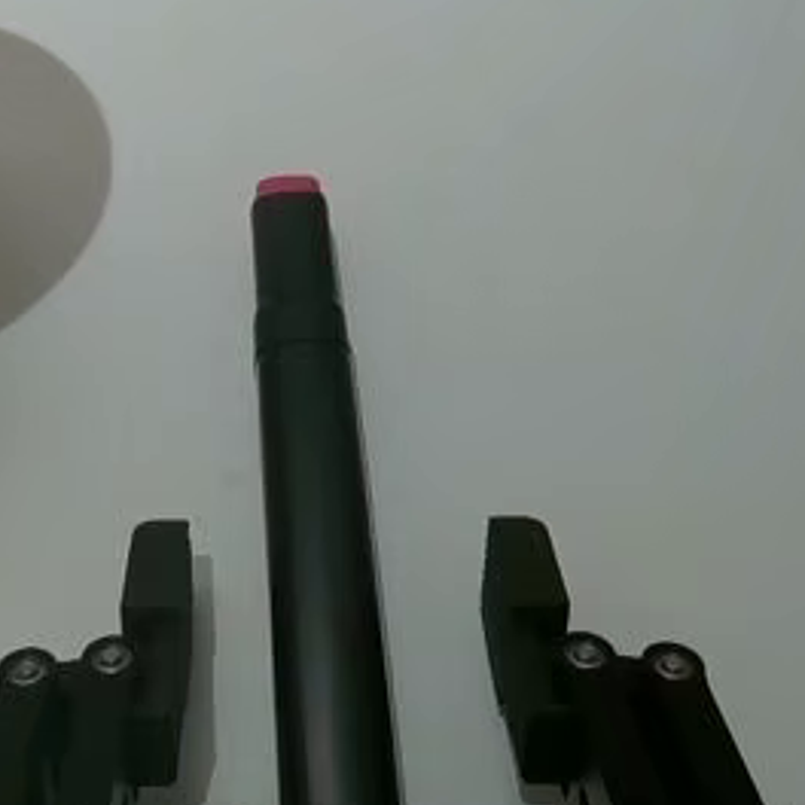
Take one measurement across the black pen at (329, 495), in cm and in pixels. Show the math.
True size ≈ 1.4 cm
Endpoints: (267, 500), (364, 493)
Size in pixels = √((364 − 267)² + (500 − 493)²) = 97 px
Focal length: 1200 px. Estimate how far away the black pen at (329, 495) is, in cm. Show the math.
Depth = focal length × true size / size in pixels = 1200 × 1.4 / 97 = 17.3 cm
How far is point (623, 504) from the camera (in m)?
0.19
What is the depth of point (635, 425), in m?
0.20
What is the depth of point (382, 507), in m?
0.19
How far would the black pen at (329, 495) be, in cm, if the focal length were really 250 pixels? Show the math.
Depth = focal length × true size / size in pixels = 250 × 1.4 / 97 = 3.6 cm
